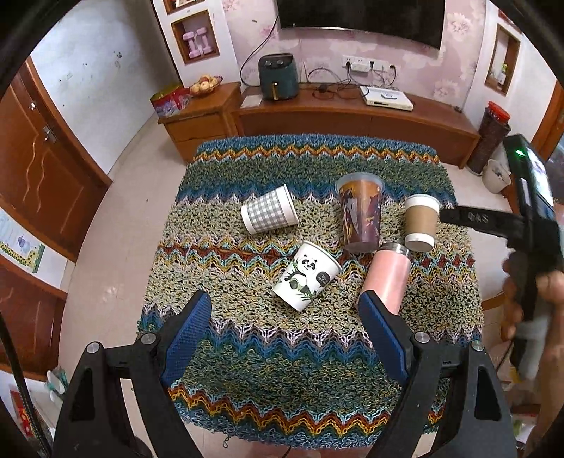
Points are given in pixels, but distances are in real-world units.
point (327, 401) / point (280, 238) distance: 11.2 inches.
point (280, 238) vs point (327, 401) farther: Point (280, 238).
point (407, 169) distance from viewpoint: 16.9 inches.
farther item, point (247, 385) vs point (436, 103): Point (436, 103).
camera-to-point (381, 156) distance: 18.0 inches.
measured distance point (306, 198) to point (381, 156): 8.9 inches.
